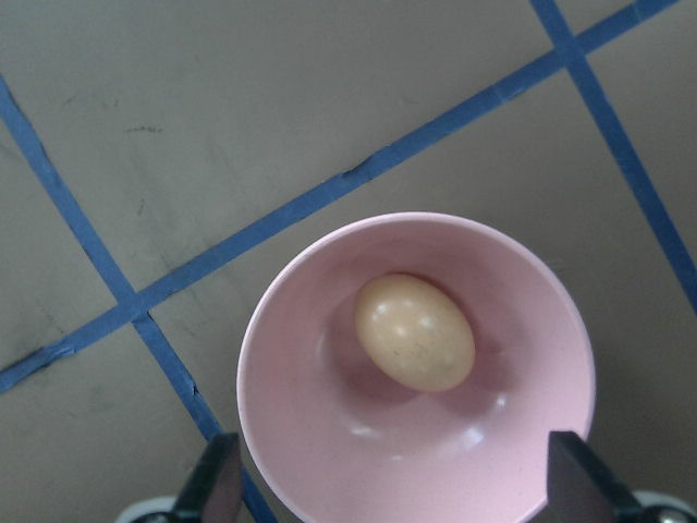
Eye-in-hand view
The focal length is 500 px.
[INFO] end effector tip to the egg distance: 61 millimeters
